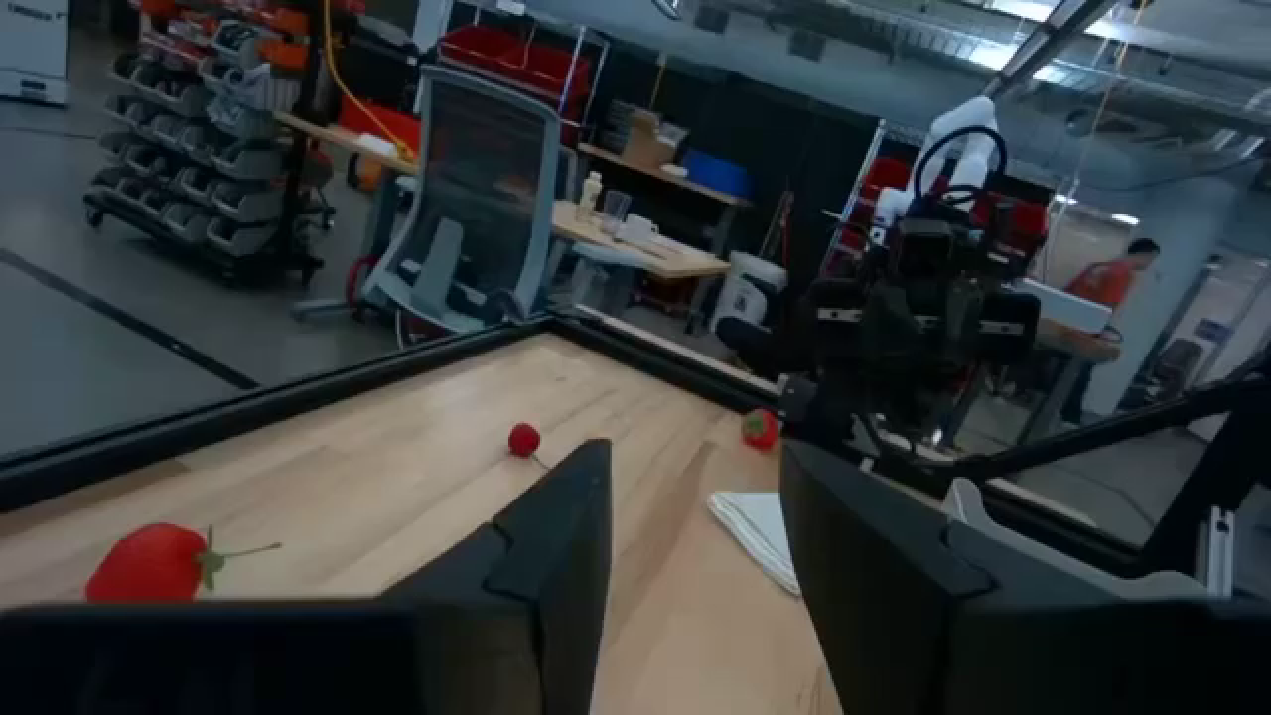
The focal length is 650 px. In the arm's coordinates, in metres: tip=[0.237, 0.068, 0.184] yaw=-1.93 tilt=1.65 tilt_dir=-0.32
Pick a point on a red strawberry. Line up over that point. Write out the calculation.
Red strawberry: pixel (155, 567)
Spot straight below the gripper: below the image
Error right in the image: about -0.166 m
Error up in the image: about 0.134 m
Image right, in the arm's axes = (cos(yaw), sin(yaw)) = (cos(-1.93), sin(-1.93)) = (-0.352, -0.936)
Image up, in the arm's axes = (-sin(yaw), cos(yaw)) = (0.936, -0.352)
Move = error right * image right + error up * image up = -0.166 * (-0.352, -0.936) + 0.134 * (0.936, -0.352) = (0.184, 0.108) m
New position = tip + move = (0.237, 0.068) + (0.184, 0.108) = (0.421, 0.176) m
Distance to move = sqrt(0.184^2 + 0.108^2) = 0.213 m
Lined up already (within 0.02 m)? 0.213 >= 0.02, so no
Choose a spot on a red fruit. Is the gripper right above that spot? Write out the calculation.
Red fruit: pixel (523, 437)
Spot straight below the gripper: below the image
Error right in the image: about -0.050 m
Error up in the image: about 0.372 m
Image right, in the arm's axes = (cos(yaw), sin(yaw)) = (cos(-1.93), sin(-1.93)) = (-0.352, -0.936)
Image up, in the arm's axes = (-sin(yaw), cos(yaw)) = (0.936, -0.352)
Move = error right * image right + error up * image up = -0.050 * (-0.352, -0.936) + 0.372 * (0.936, -0.352) = (0.366, -0.084) m
New position = tip + move = (0.237, 0.068) + (0.366, -0.084) = (0.603, -0.016) m
Distance to move = sqrt(0.366^2 + (-0.084)^2) = 0.376 m
Lined up (within 0.02 m)? 0.376 >= 0.02, so no
